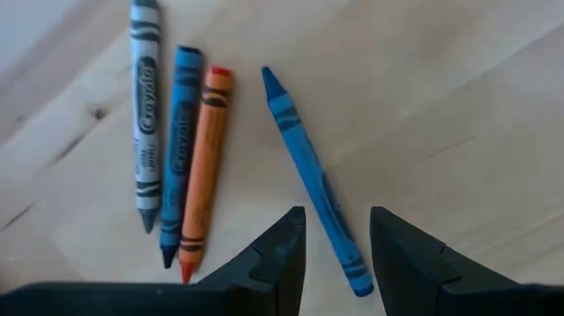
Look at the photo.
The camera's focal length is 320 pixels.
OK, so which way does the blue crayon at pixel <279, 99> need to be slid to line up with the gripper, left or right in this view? Right
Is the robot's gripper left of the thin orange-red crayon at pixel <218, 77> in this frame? No
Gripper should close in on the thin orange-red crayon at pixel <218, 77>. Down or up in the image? Up
